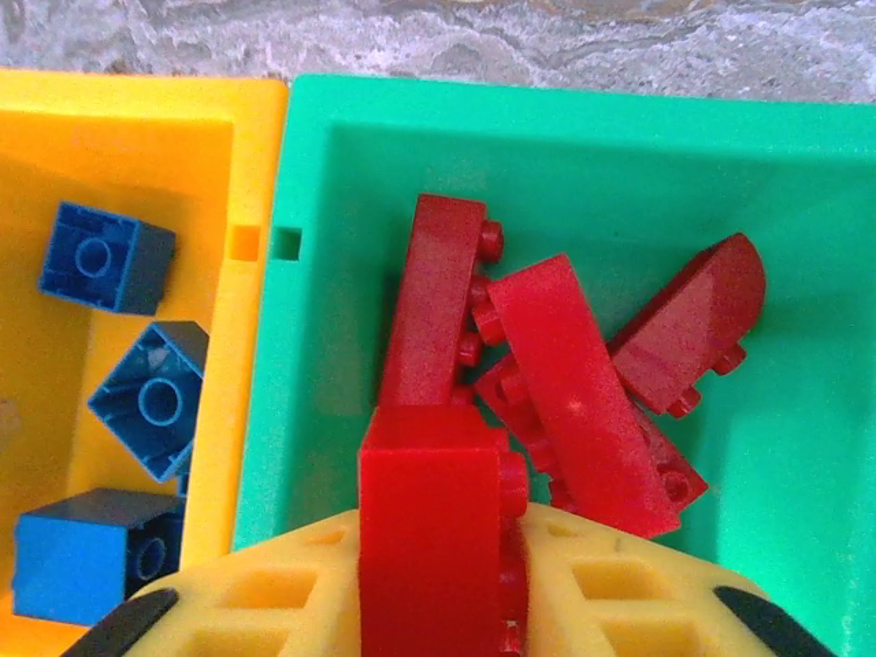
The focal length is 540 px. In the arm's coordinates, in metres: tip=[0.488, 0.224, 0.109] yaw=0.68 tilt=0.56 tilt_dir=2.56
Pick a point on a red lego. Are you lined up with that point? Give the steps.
Red lego: at (435, 493)
Spot straight below the gripper: (445, 531)
Offset right in the picture ≈ 0.004 m
Offset up in the picture ≈ 0.011 m
Picture right, in the arm's axes = (cos(yaw), sin(yaw)) = (cos(0.68), sin(0.68)) = (0.778, 0.629)
Picture up, in the arm's axes = (-sin(yaw), cos(yaw)) = (-0.629, 0.778)
Move = offset right × picture right + offset up × picture up = 0.004 × (0.778, 0.629) + 0.011 × (-0.629, 0.778) = (-0.004, 0.011) m
New position = tip + move = (0.488, 0.224) + (-0.004, 0.011) = (0.484, 0.235) m
Length of the move = √((-0.004)² + 0.011²) = 0.012 m
Lined up (within 0.02 m)? 0.012 < 0.02, so yes
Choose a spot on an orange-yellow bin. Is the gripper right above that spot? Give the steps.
Orange-yellow bin: at (256, 164)
Spot straight below the gripper: (445, 531)
Offset right in the picture ≈ -0.037 m
Offset up in the picture ≈ 0.070 m
Picture right, in the arm's axes = (cos(yaw), sin(yaw)) = (cos(0.68), sin(0.68)) = (0.778, 0.629)
Picture up, in the arm's axes = (-sin(yaw), cos(yaw)) = (-0.629, 0.778)
Move = offset right × picture right + offset up × picture up = -0.037 × (0.778, 0.629) + 0.070 × (-0.629, 0.778) = (-0.073, 0.031) m
New position = tip + move = (0.488, 0.224) + (-0.073, 0.031) = (0.415, 0.255) m
Length of the move = √((-0.073)² + 0.031²) = 0.079 m
Lined up (within 0.02 m)? 0.079 ≥ 0.02, so no
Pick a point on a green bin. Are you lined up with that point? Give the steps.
Green bin: at (575, 123)
Spot straight below the gripper: (445, 531)
Offset right in the picture ≈ 0.026 m
Offset up in the picture ≈ 0.072 m
Picture right, in the arm's axes = (cos(yaw), sin(yaw)) = (cos(0.68), sin(0.68)) = (0.778, 0.629)
Picture up, in the arm's axes = (-sin(yaw), cos(yaw)) = (-0.629, 0.778)
Move = offset right × picture right + offset up × picture up = 0.026 × (0.778, 0.629) + 0.072 × (-0.629, 0.778) = (-0.025, 0.072) m
New position = tip + move = (0.488, 0.224) + (-0.025, 0.072) = (0.463, 0.296) m
Length of the move = √((-0.025)² + 0.072²) = 0.076 m
Lined up (within 0.02 m)? 0.076 ≥ 0.02, so no
